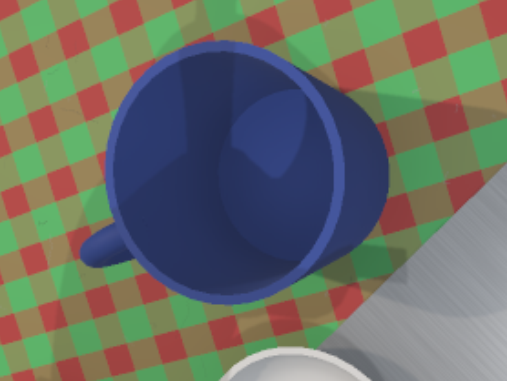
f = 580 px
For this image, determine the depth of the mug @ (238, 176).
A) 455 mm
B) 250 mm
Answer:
B
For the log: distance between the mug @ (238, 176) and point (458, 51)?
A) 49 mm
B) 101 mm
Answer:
B
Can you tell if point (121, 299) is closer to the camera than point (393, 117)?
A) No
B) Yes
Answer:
A
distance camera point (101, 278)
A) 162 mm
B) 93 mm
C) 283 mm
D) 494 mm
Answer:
C
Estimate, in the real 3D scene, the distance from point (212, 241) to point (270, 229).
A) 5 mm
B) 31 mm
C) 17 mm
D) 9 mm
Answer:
B
